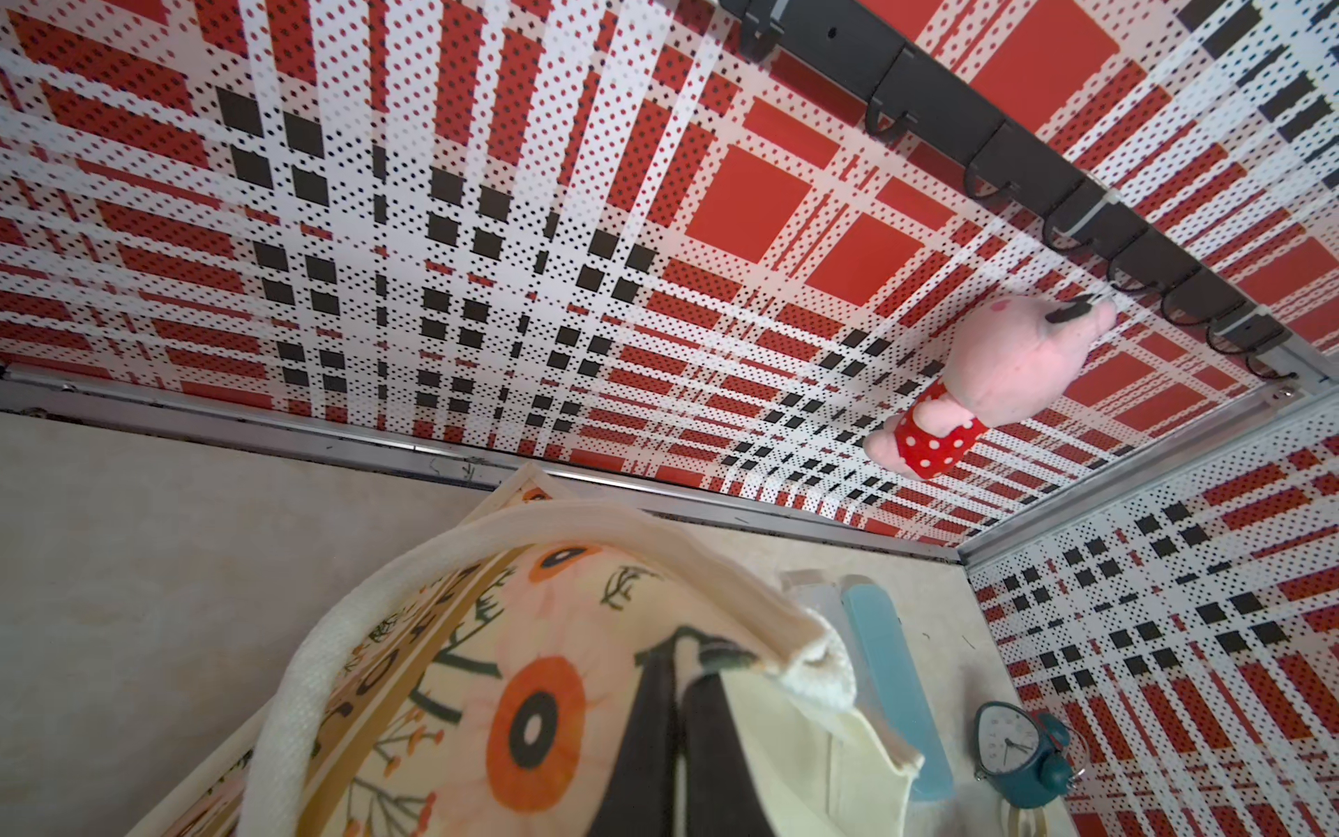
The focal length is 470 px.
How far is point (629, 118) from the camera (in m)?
0.293
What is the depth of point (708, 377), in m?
0.495
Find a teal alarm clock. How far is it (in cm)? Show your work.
Pixel: (1025, 751)
Opposite edges: (995, 788), (1050, 714)
Span in pixels = √((1050 − 995)² + (788 − 714)²) = 92 px
True span ≈ 10.2 cm
Distance = focal length × true span / span in pixels = 470 × 10.2 / 92 = 52.1 cm
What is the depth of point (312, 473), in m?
0.430
